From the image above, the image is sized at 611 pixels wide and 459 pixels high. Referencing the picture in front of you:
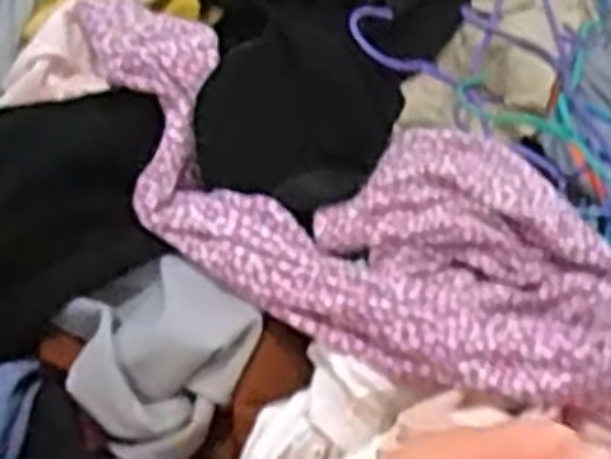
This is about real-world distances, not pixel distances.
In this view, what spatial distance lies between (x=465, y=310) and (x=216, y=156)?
0.20m

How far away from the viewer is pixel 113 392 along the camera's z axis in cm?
64.9

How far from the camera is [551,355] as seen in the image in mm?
589

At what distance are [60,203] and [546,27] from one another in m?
0.46

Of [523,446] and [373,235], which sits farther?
[373,235]

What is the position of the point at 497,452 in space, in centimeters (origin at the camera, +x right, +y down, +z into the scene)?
(5.5, 6.3, 29.8)

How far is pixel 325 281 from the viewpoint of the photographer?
2.055 feet

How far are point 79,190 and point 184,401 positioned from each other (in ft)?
0.52

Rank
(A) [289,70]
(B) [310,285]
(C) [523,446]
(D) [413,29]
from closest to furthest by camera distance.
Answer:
(C) [523,446] → (B) [310,285] → (A) [289,70] → (D) [413,29]

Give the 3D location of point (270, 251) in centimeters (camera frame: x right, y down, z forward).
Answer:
(-2.0, 1.3, 63.9)

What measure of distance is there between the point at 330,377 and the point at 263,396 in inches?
1.76

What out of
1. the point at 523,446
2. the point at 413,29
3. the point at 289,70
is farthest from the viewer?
the point at 413,29

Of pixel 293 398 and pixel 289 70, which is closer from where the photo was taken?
pixel 293 398

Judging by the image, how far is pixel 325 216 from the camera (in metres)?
0.68

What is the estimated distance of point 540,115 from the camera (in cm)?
86.6

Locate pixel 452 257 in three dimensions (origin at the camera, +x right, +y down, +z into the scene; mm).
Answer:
(96, 19, 681)

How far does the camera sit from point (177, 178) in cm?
68.2

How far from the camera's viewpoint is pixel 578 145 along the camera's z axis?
854 millimetres

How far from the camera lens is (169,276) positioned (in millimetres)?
662

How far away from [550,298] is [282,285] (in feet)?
0.58

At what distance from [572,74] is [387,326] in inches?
14.92

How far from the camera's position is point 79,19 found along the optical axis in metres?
0.77

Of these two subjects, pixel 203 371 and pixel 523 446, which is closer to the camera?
pixel 523 446
